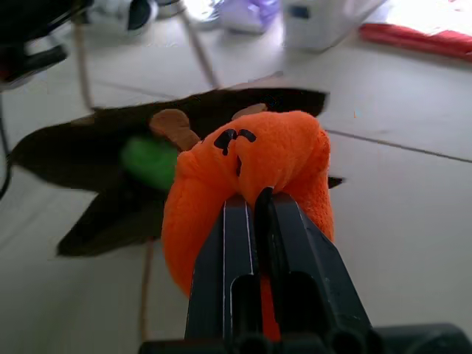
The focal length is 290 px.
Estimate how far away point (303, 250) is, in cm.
6.4
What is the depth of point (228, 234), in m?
0.071
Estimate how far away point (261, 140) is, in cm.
9.4
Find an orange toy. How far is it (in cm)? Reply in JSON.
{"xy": [266, 149], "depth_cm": 9.3}
